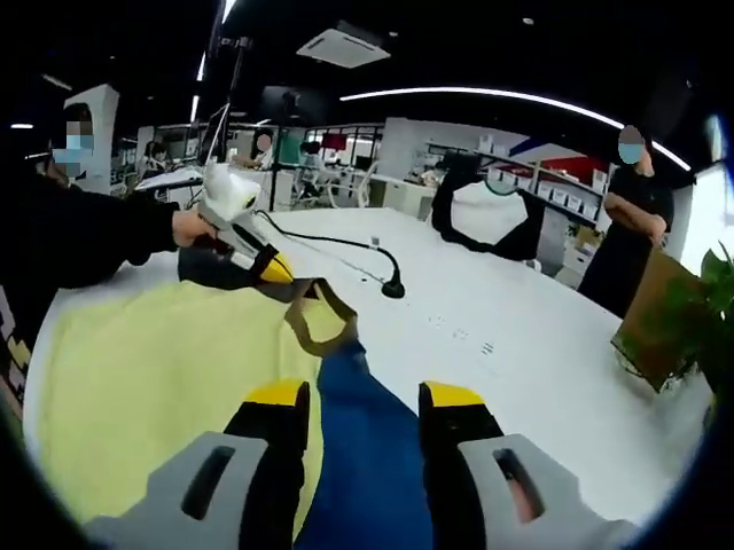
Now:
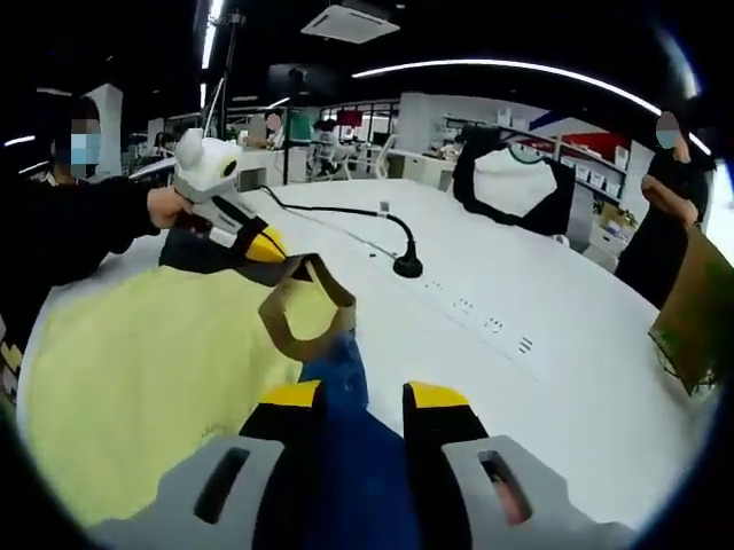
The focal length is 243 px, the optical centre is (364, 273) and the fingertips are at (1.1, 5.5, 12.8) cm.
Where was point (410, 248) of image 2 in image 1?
[395, 275]
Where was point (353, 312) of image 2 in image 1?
[355, 322]
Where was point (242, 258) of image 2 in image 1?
[258, 278]
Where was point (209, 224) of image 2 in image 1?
[230, 248]
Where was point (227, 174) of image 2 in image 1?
[248, 207]
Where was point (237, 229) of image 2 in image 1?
[255, 255]
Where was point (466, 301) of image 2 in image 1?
[439, 317]
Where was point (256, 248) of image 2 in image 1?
[269, 270]
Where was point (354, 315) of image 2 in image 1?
[356, 324]
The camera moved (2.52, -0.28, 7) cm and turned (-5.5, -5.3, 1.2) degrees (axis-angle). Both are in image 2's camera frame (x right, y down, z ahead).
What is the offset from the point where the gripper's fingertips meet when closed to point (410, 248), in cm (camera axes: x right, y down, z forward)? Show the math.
In image 1: (395, 275)
Lens distortion: small
Corrected for the turn = (395, 275) rotated by (5.5, 5.3, -1.2) degrees = (418, 251)
Disparity in x = 418 - 410 = 8 px, too small to triangulate
Depth ≈ 27.9 cm
Right of the camera = (x - centre x) × depth / focal length = (410 - 364) × 27.9 / 243 = 5.3 cm
Down from the camera = (y - centre y) × depth / focal length = (248 - 273) × 27.9 / 243 = -2.9 cm
Offset = (right, down, depth) - fingertips = (5.3, -2.9, 27.9) - (1.1, 5.5, 12.8) = (4.2, -8.4, 15.1) cm
If I closed now, would that point be between the fingertips? no
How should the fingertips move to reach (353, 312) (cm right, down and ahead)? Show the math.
In image 1: (355, 322)
Lens distortion: small
Corrected for the turn = (355, 322) rotated by (5.5, 5.3, -1.2) degrees = (378, 298)
Disparity in x = 378 - 353 = 25 px
Pixels from centre = 378 - 364 = 14 px
Depth = (focal length × move right - pixels from centre × move ahead) / disparity = (243 × 2.52 - 14 × 7) / 25 = (612.36 - 98) / 25 = 514.36 / 25 = 20.6 cm
Right of the camera = (x - centre x) × depth / focal length = (353 - 364) × 20.6 / 243 = -0.9 cm
Down from the camera = (y - centre y) × depth / focal length = (312 - 273) × 20.6 / 243 = 3.3 cm
Offset = (right, down, depth) - fingertips = (-0.9, 3.3, 20.6) - (1.1, 5.5, 12.8) = (-2.0, -2.2, 7.8) cm
If I closed now, would that point be between the fingertips? no
